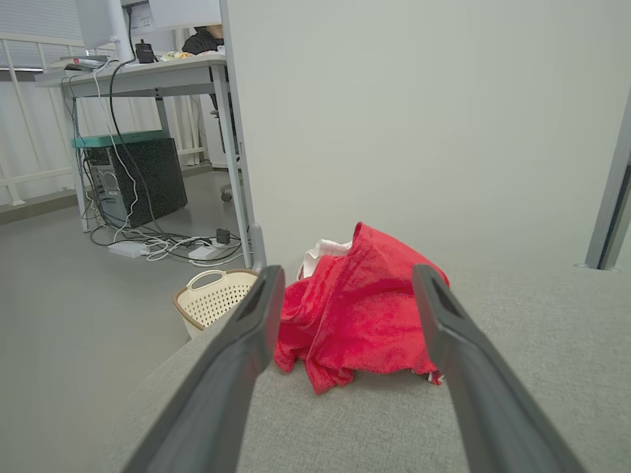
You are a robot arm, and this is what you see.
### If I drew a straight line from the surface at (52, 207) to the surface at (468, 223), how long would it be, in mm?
2637 mm

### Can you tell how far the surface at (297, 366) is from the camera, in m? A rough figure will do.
The camera is 0.30 m from the surface at (297, 366).

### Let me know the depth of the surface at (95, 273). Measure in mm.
I'd say 1434 mm.

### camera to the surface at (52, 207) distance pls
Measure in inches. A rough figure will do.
Approximately 91 in.

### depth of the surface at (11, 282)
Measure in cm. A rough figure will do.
About 142 cm.

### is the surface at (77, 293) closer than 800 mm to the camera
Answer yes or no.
no

